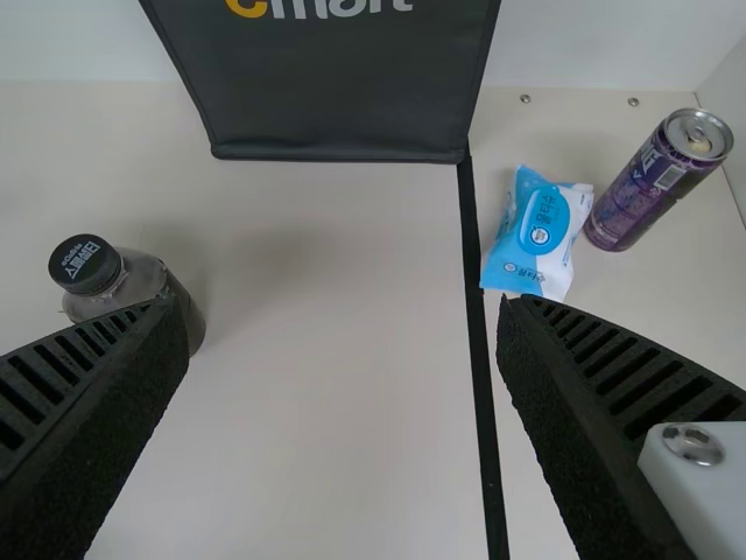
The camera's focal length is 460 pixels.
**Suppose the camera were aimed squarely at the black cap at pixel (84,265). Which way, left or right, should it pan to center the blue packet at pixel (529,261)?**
right

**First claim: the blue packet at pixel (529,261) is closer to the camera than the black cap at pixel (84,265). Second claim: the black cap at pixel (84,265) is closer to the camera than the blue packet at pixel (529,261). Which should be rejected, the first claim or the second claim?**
the first claim

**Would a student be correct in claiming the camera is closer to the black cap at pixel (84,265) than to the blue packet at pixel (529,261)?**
yes

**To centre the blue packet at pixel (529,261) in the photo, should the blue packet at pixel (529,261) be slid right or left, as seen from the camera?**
left

